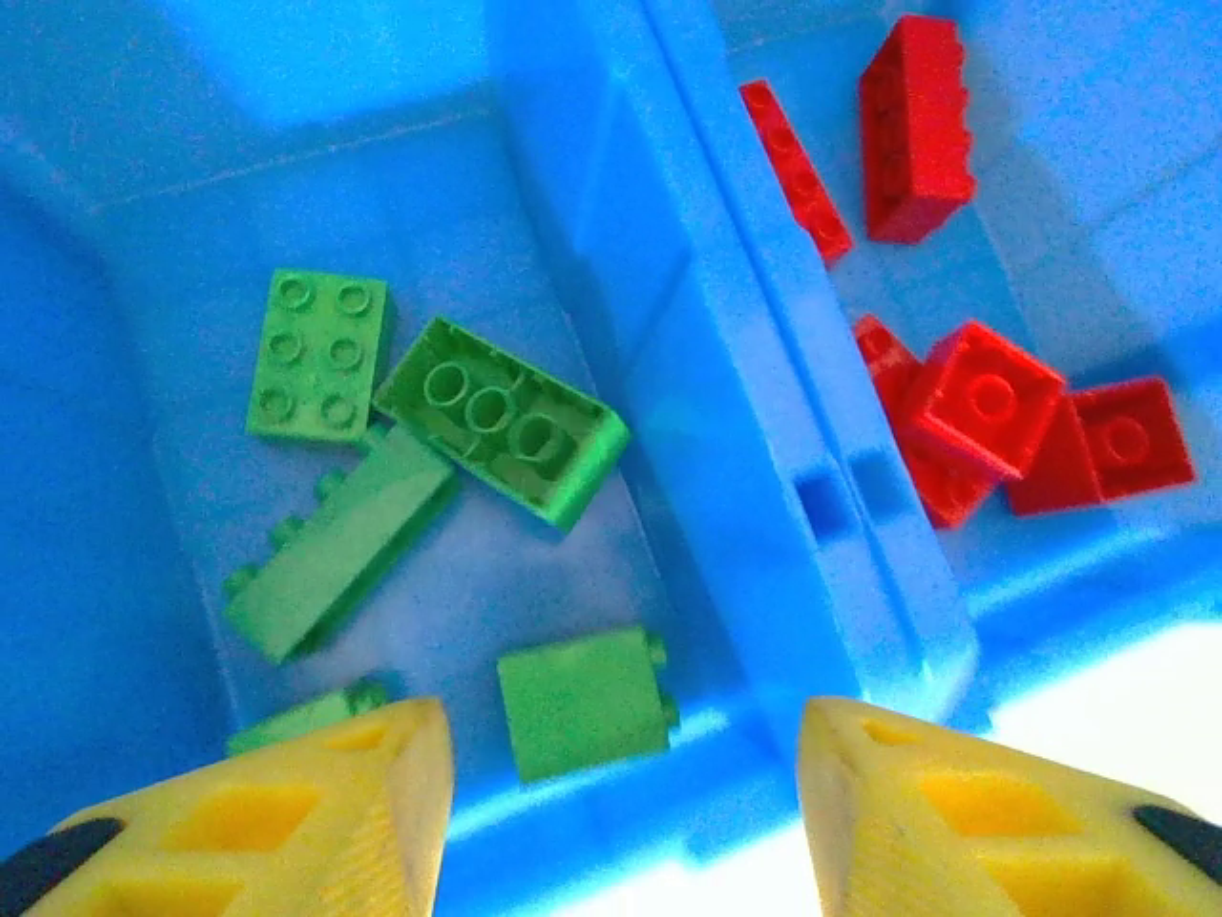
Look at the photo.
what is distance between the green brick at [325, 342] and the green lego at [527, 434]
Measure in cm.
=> Approximately 7 cm
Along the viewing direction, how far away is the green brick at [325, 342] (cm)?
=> Approximately 21 cm
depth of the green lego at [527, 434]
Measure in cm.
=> Approximately 19 cm
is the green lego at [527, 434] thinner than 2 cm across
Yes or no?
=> No
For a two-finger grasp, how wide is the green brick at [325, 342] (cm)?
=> Approximately 3 cm
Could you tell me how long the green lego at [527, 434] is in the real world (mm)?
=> Approximately 61 mm
